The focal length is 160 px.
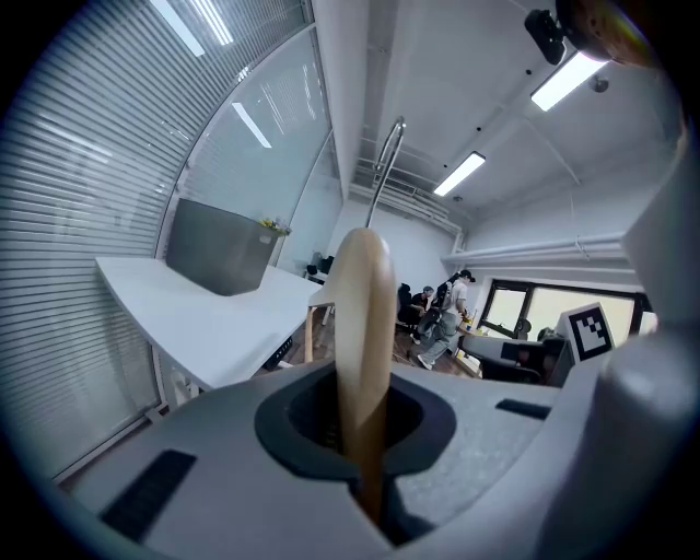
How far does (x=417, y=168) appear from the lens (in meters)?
2.917

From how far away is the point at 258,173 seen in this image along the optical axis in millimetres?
821

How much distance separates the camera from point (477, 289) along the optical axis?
2.924 metres

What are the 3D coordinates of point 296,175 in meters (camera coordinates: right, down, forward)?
(-0.453, -0.862, 1.259)

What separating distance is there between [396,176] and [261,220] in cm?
346.9

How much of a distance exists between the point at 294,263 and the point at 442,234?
12.413 feet

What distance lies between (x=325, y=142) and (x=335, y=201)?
1.432 meters

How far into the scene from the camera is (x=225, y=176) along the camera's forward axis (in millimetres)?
611

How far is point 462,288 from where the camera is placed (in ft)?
6.844

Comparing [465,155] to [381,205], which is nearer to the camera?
[465,155]

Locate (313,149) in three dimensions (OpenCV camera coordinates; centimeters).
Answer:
(-33.9, -118.4, 130.5)

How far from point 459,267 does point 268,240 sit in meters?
4.208

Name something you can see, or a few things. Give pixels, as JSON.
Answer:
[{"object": "hanger", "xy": [364, 327]}]

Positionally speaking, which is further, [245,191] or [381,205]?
[381,205]

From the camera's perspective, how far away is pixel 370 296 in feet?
0.218

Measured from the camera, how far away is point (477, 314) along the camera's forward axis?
9.260ft

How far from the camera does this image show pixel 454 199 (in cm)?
279.7

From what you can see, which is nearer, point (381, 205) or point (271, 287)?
point (271, 287)
